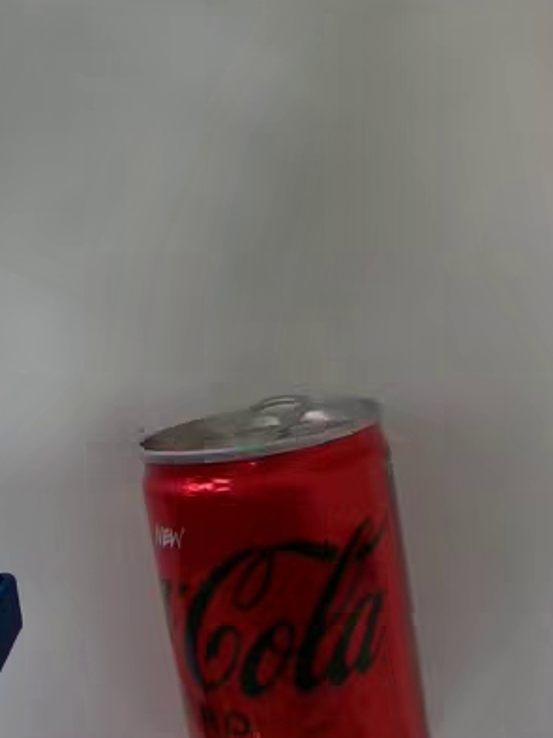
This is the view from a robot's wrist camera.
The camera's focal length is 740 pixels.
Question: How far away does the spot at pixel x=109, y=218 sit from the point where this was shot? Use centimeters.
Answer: 17.9 centimeters

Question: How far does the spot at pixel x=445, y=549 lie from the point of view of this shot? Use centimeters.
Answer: 19.1 centimeters

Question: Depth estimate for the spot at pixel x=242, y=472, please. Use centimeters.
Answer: 13.2 centimeters

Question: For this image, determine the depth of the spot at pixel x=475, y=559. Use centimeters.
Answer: 19.2 centimeters

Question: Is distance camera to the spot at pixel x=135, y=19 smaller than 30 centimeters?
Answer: Yep

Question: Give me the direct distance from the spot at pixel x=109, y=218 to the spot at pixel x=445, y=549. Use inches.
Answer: 4.7 inches

